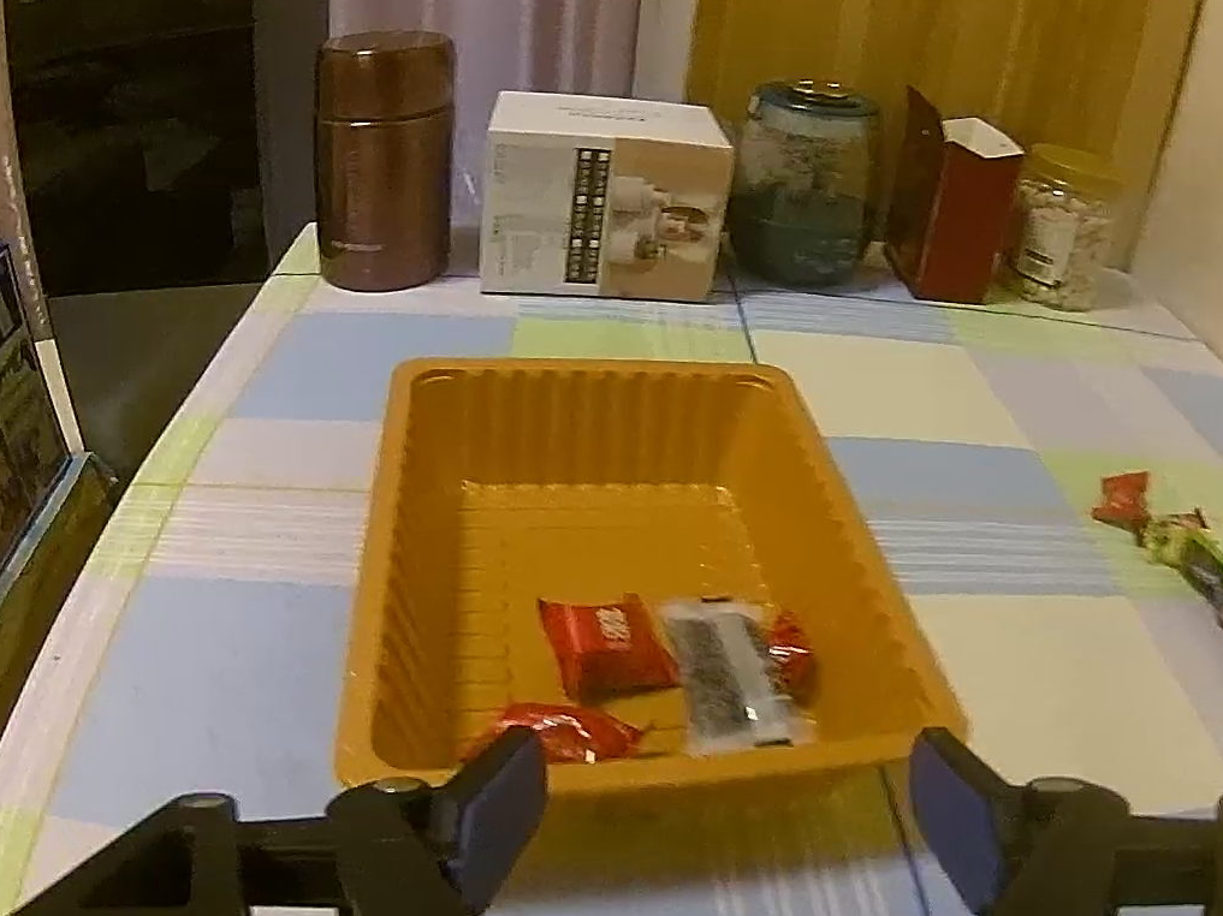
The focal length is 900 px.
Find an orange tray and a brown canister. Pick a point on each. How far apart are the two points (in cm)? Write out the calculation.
Orange tray: at (524, 483), depth ≈ 48.6 cm
Brown canister: at (384, 87), depth ≈ 57.2 cm
Offset across the image ≈ 33.2 cm
Depth offset = 57.2 - 48.6 = 8.6 cm
Straight-line distance = √(offset across the image² + depth offset²) = √(33.2² + 8.6²) = 34.3 cm
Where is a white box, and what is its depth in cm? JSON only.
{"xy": [605, 195], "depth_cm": 63.6}
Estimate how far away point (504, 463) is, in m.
0.48
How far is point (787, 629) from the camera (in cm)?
39.7
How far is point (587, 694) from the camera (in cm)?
37.6
